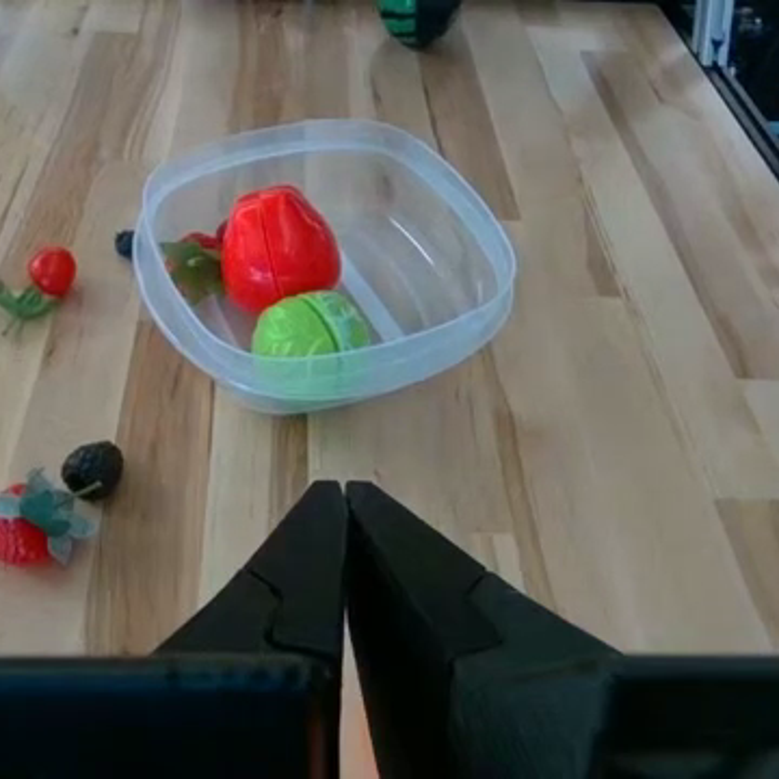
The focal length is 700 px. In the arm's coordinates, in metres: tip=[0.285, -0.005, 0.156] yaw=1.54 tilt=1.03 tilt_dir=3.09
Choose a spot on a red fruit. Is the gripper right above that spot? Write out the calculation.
Red fruit: at (53, 267)
Where the gripper would land: (307, 762)
Error right in the picture ≈ -0.130 m
Error up in the picture ≈ 0.227 m
Picture right, in the arm's axes = (cos(yaw), sin(yaw)) = (cos(1.54), sin(1.54)) = (0.031, 1.000)
Picture up, in the arm's axes = (-sin(yaw), cos(yaw)) = (-1.000, 0.031)
Move = error right × picture right + error up × picture up = -0.130 × (0.031, 1.000) + 0.227 × (-1.000, 0.031) = (-0.231, -0.123) m
Target = tip + move = (0.285, -0.005) + (-0.231, -0.123) = (0.054, -0.128) m
Distance to move = √((-0.231)² + (-0.123)²) = 0.262 m
Lined up (within 0.02 m)? 0.262 ≥ 0.02, so no
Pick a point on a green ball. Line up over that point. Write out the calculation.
Green ball: at (312, 325)
Where the gripper would land: (307, 762)
Error right in the picture ≈ 0.002 m
Error up in the picture ≈ 0.160 m
Picture right, in the arm's axes = (cos(yaw), sin(yaw)) = (cos(1.54), sin(1.54)) = (0.031, 1.000)
Picture up, in the arm's axes = (-sin(yaw), cos(yaw)) = (-1.000, 0.031)
Move = error right × picture right + error up × picture up = 0.002 × (0.031, 1.000) + 0.160 × (-1.000, 0.031) = (-0.160, 0.007) m
Target = tip + move = (0.285, -0.005) + (-0.160, 0.007) = (0.125, 0.002) m
Distance to move = √((-0.160)² + 0.007²) = 0.160 m
Lined up to begin with (within 0.02 m)? 0.160 ≥ 0.02, so no
